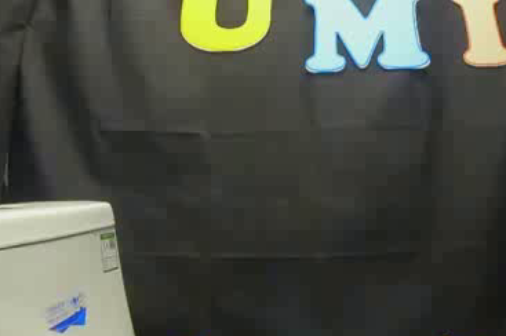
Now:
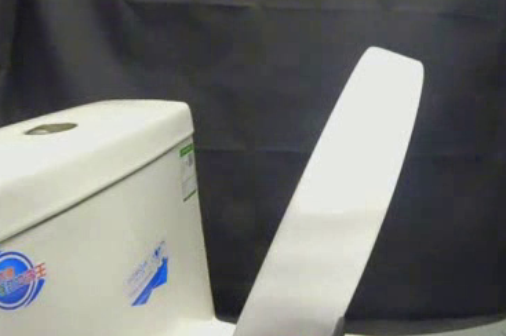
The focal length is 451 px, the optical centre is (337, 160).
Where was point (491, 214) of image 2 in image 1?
[439, 303]
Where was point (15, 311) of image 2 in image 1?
out of view
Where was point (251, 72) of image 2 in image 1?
[203, 186]
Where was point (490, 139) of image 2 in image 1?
[426, 233]
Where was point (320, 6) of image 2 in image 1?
[258, 126]
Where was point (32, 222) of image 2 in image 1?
out of view
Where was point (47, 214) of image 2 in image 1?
out of view
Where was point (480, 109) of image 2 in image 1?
[412, 206]
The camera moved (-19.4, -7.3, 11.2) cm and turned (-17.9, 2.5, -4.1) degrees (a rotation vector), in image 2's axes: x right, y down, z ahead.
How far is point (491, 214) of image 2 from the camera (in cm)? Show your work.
Match in image 1: (439, 303)
Lens distortion: too large to triangulate
Estimated depth: about 111.1 cm
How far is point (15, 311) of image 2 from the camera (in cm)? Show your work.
Match in image 1: out of view, so can't triangulate
Estimated depth: about 21.1 cm
